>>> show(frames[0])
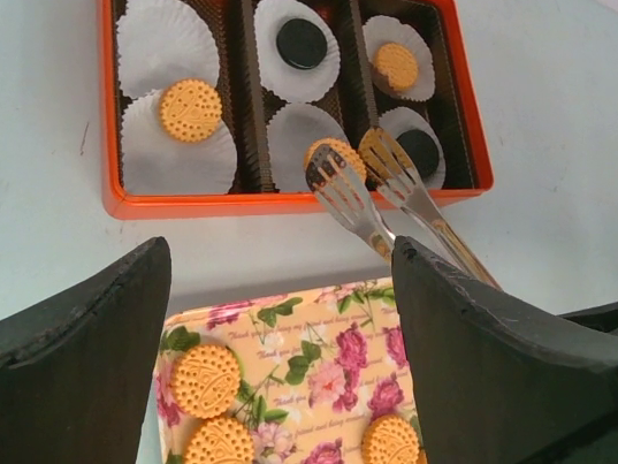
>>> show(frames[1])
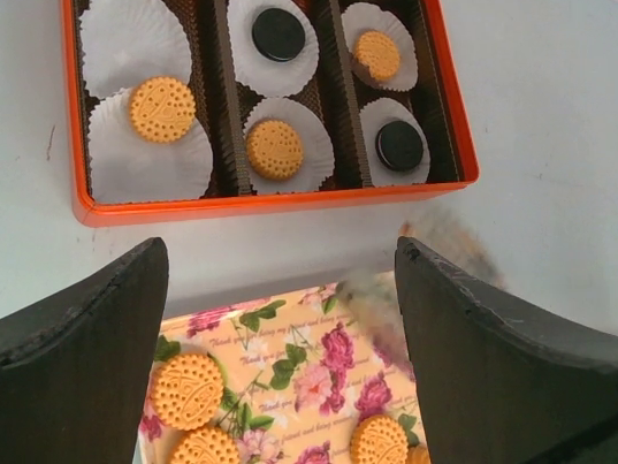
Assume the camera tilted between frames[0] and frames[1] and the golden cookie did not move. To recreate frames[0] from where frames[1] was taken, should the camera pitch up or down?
Up
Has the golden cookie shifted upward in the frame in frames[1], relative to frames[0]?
Yes
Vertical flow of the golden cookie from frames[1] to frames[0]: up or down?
Down
